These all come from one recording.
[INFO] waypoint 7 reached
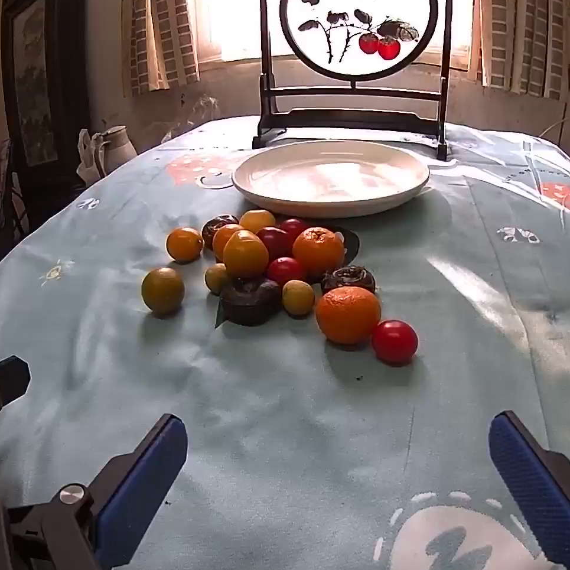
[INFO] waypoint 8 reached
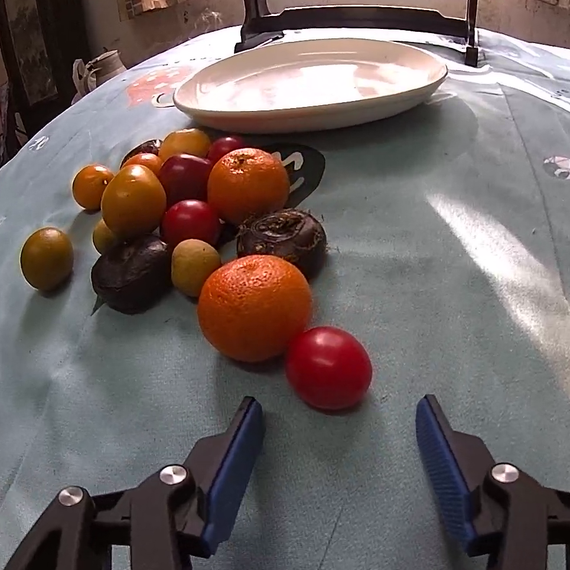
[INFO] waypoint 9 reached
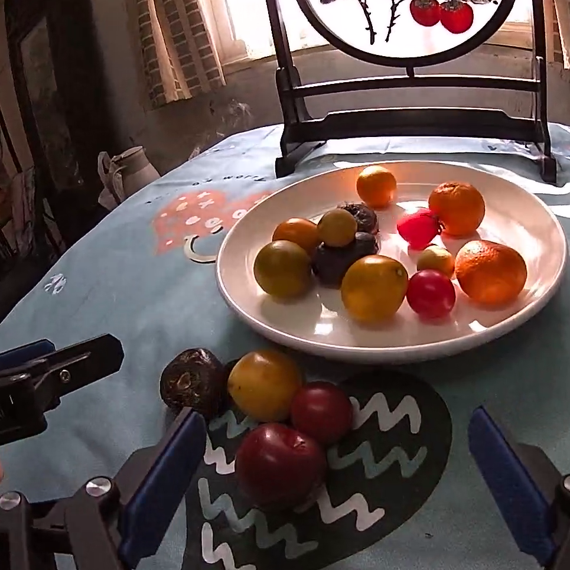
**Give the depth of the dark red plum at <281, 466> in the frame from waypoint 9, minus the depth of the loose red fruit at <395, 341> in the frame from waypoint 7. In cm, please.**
-9.6 centimeters

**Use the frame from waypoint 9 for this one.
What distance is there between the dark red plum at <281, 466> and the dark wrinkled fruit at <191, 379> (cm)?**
8.5 centimeters

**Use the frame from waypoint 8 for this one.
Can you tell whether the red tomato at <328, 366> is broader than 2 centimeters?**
yes

